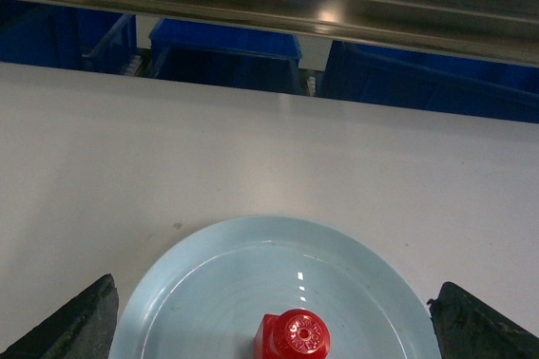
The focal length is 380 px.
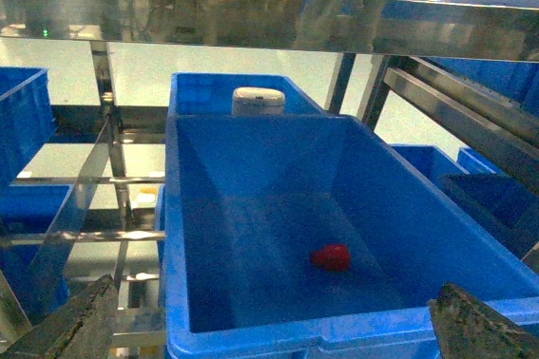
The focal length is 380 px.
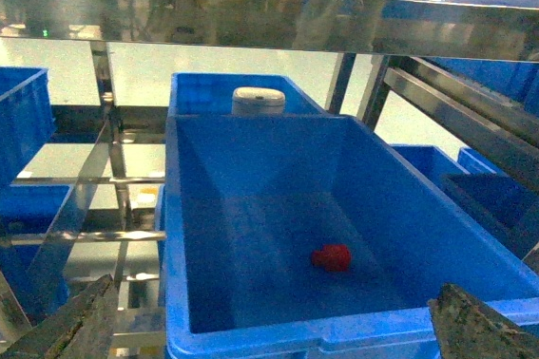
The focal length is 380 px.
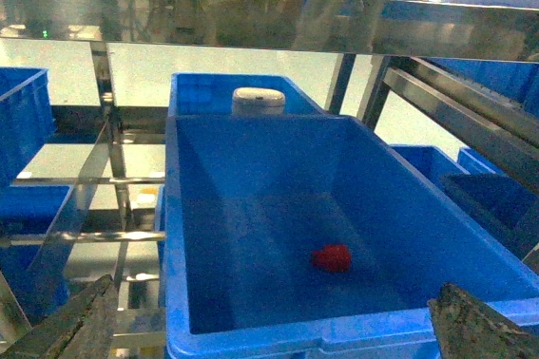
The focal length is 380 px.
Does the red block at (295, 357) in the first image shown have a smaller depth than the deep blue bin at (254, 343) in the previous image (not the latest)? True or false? True
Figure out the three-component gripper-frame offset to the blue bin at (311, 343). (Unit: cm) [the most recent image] Right 4.4 cm / down 16.9 cm / forward 12.2 cm
